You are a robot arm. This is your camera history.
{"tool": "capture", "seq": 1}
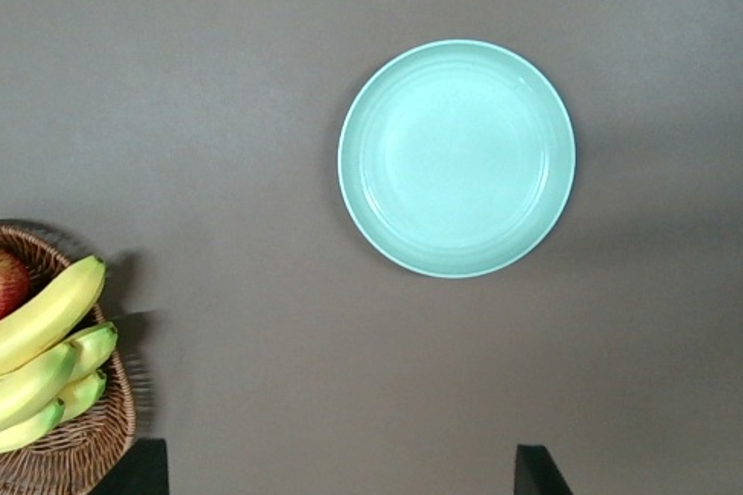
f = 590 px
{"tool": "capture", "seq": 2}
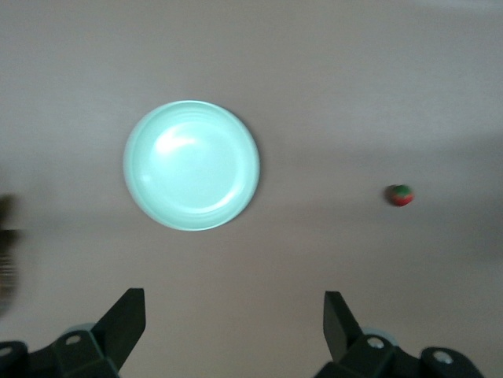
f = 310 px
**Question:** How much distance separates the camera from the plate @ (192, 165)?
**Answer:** Approximately 482 mm.

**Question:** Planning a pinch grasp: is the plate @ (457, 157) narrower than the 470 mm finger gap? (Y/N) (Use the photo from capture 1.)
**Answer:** Y.

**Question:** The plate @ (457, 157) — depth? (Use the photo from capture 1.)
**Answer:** Approximately 513 mm.

